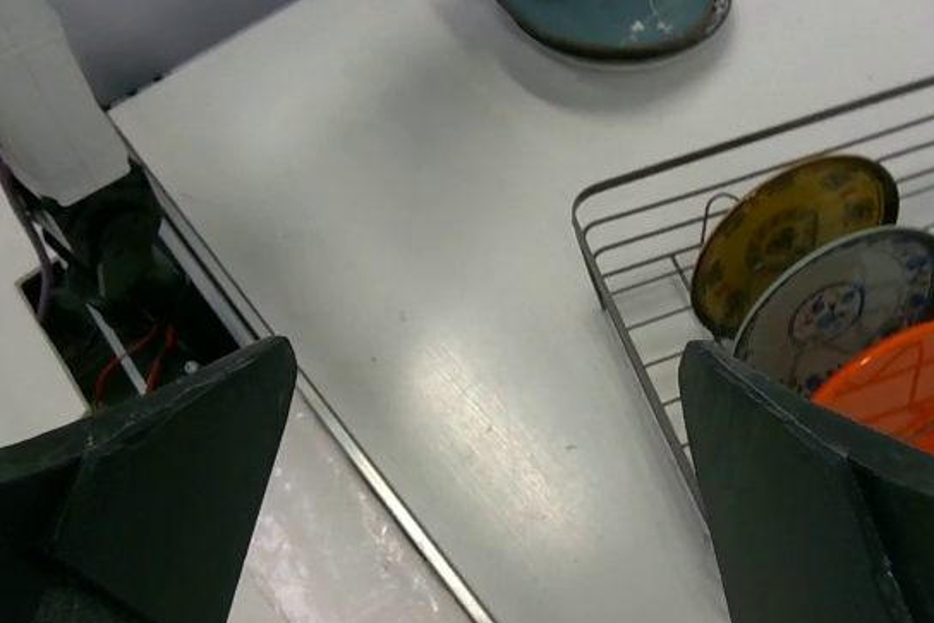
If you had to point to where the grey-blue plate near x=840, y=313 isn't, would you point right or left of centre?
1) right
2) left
2
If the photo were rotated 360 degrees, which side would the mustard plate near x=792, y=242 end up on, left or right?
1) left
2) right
2
